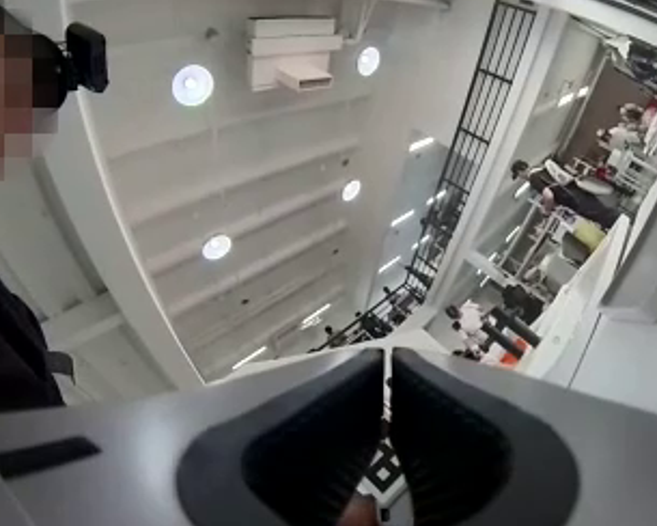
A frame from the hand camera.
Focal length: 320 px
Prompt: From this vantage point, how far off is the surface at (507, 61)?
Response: About 410 centimetres

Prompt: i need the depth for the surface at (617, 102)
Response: About 358 centimetres

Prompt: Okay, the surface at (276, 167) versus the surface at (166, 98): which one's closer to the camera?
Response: The surface at (166, 98)

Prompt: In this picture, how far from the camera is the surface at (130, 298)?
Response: About 189 centimetres

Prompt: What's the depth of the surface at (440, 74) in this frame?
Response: About 494 centimetres

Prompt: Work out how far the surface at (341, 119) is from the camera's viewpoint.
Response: About 558 centimetres

